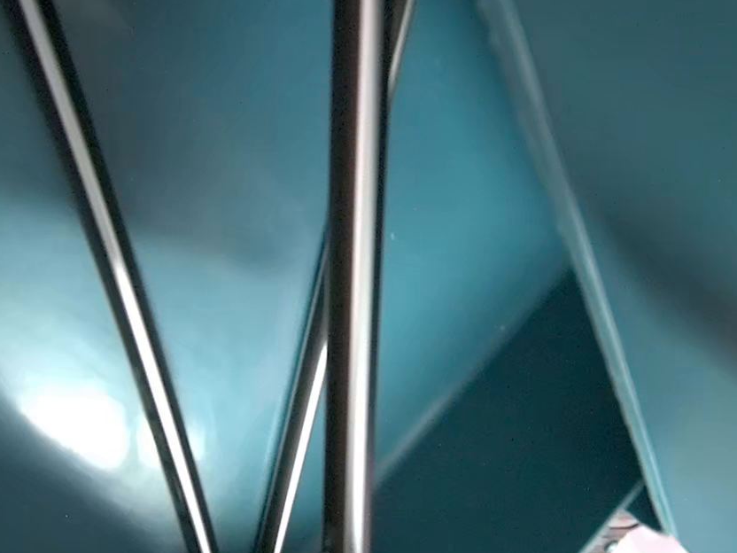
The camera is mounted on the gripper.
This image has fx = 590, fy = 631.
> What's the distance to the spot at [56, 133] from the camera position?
approx. 104 mm
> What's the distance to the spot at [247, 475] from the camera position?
approx. 155 mm
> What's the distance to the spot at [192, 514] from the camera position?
approx. 145 mm
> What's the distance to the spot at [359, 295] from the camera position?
approx. 76 mm
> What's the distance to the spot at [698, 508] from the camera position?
approx. 124 mm
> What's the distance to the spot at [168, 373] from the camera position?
approx. 132 mm
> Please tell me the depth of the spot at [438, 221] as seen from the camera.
approx. 159 mm
